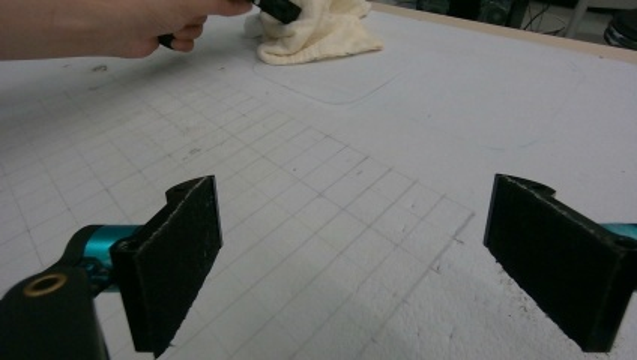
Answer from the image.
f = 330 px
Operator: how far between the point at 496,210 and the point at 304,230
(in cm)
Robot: approximately 11.2 centimeters
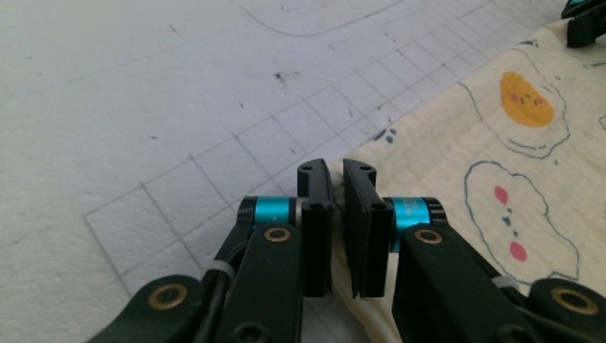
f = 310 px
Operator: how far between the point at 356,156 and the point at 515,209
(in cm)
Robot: approximately 8.2 centimeters
